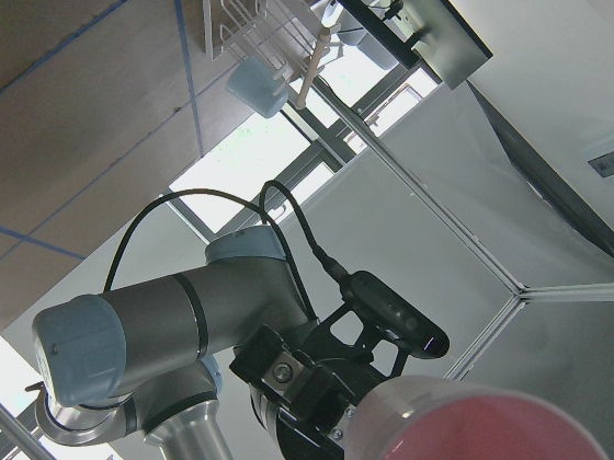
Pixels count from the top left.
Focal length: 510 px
nearer the camera? the spot at pixel (573, 47) or the spot at pixel (155, 286)
Answer in a sentence.
The spot at pixel (155, 286) is closer to the camera.
From this vantage point, how far off is the spot at pixel (20, 310)? Answer in a sentence.
It's 1.22 meters away.
Am I right that the spot at pixel (484, 103) is closer to the camera than the spot at pixel (286, 292), or not?
Nope
In this image, is the spot at pixel (541, 77) over 3.8 meters away from the camera?
Nope
Guess how far the spot at pixel (541, 194) is from the lens. Tell me briefly.
Roughly 3.06 meters.
If I drew a straight line from the spot at pixel (541, 194) to the spot at pixel (155, 286), how long would it be? Answer in a sentence.
My estimate is 3.04 meters.
